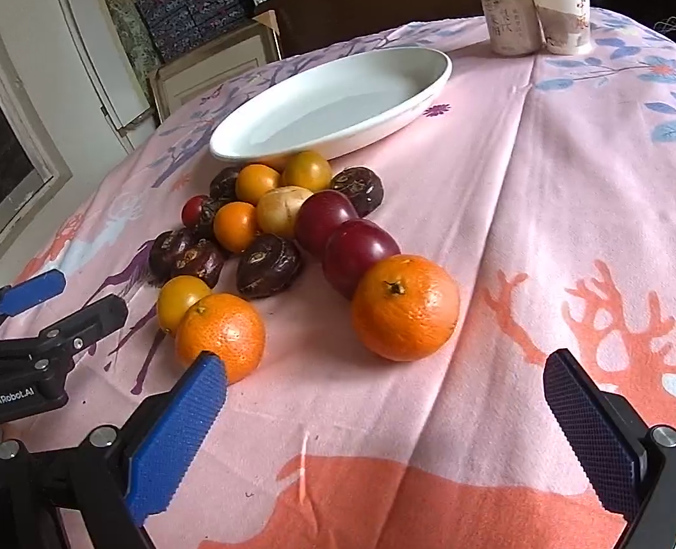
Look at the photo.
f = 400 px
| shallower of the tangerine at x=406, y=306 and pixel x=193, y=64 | the tangerine at x=406, y=306 |
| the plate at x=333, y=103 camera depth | 41.9cm |
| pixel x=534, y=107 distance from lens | 27.2cm |
